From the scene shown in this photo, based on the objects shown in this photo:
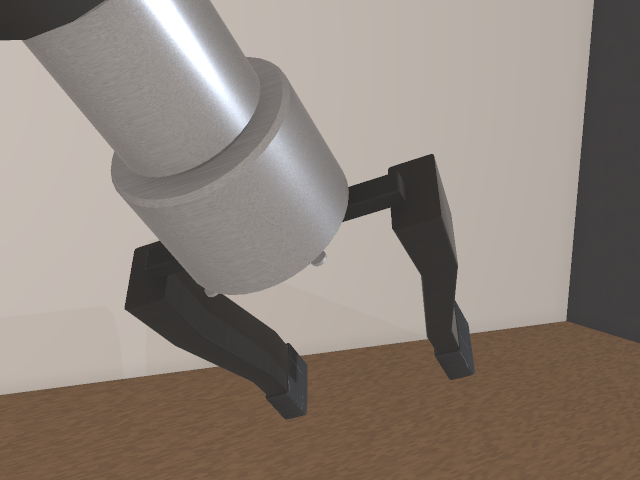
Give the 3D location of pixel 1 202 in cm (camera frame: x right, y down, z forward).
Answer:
(-114.2, -13.4, 332.5)

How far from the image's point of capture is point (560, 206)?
4832mm

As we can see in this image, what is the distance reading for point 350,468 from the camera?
114.05 inches

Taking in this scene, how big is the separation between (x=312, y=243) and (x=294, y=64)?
368.7 centimetres

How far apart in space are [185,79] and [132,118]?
0.016m

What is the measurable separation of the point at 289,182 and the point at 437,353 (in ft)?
0.334

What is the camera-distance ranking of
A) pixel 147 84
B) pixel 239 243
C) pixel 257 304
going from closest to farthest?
pixel 147 84, pixel 239 243, pixel 257 304

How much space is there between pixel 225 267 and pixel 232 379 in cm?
353.9

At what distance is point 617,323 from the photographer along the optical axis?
469.8cm

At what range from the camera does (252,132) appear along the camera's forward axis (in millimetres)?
239

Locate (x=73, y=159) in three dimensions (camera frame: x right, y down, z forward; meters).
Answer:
(-0.914, -0.298, 3.439)

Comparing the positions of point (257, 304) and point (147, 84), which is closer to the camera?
point (147, 84)

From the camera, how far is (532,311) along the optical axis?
484.3 centimetres

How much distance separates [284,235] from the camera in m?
0.250

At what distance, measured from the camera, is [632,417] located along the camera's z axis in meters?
3.487

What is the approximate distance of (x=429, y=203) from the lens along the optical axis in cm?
26.5

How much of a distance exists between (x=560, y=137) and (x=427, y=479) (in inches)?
96.99

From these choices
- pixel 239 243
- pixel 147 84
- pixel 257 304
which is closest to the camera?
pixel 147 84

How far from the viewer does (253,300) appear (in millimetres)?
3941

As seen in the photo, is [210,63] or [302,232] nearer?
[210,63]

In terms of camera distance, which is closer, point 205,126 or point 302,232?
point 205,126

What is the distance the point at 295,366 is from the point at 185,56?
0.518ft

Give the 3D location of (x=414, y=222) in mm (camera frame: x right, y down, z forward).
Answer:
(27, -5, 263)
